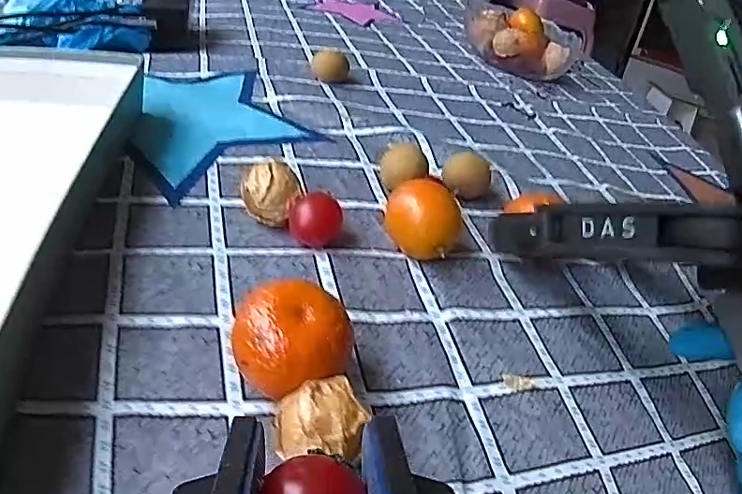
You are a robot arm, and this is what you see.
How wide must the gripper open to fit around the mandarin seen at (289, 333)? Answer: About 1.5 in, judging by the image.
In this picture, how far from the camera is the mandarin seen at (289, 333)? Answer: 6.8 in.
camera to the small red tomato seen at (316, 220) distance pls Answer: The small red tomato seen at (316, 220) sits about 9.5 in away.
